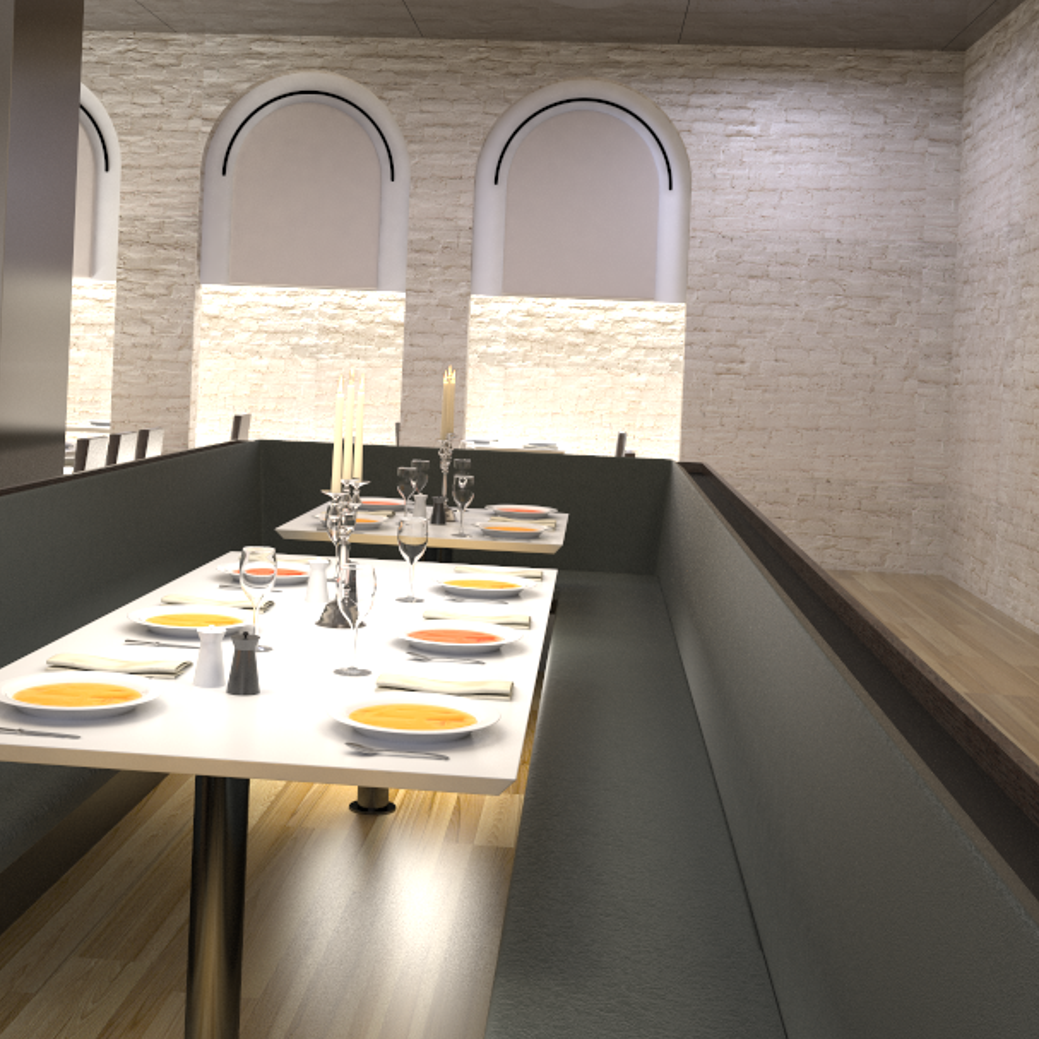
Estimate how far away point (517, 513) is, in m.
6.663
